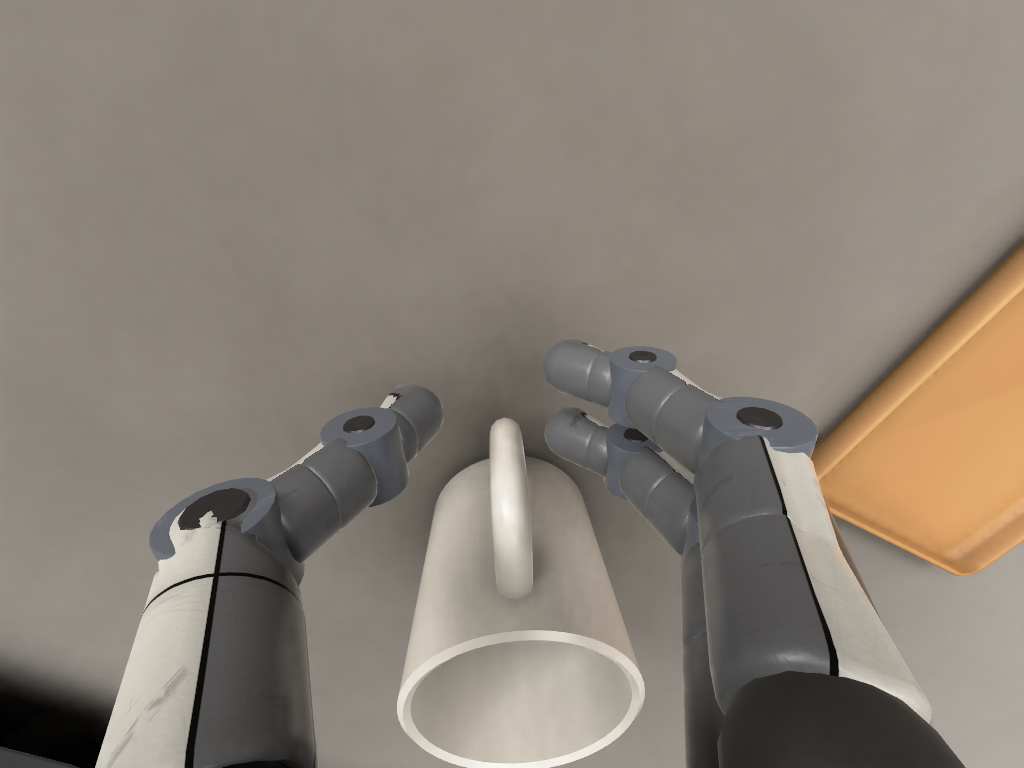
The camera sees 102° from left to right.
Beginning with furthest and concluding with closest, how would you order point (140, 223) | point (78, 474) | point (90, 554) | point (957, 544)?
point (957, 544), point (90, 554), point (78, 474), point (140, 223)

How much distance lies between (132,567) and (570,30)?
0.974 feet

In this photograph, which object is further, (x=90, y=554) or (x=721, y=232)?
(x=90, y=554)

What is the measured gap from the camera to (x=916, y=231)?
6.10 inches

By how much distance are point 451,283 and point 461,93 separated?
5.9 cm

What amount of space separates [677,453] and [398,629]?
0.734ft

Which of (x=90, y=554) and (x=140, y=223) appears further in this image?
(x=90, y=554)

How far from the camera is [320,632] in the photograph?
238 millimetres

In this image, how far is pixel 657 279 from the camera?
0.518 feet

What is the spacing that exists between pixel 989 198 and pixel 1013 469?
0.143 meters

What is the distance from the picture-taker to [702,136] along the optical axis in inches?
5.42

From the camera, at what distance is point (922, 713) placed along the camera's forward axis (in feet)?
0.121

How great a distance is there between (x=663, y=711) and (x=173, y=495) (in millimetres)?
333

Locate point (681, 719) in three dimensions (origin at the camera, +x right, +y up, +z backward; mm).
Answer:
(122, -241, -301)

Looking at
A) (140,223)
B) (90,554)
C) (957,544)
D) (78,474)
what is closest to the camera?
(140,223)

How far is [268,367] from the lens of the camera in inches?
6.52

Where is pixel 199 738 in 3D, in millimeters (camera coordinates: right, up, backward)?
(-33, -37, -44)

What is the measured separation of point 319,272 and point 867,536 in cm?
29.8

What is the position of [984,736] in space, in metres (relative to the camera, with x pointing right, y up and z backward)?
(0.380, -0.283, -0.337)

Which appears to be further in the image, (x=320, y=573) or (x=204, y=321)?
(x=320, y=573)

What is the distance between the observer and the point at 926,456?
19.9cm

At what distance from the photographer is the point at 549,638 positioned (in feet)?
0.369

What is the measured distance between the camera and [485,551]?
0.139 metres
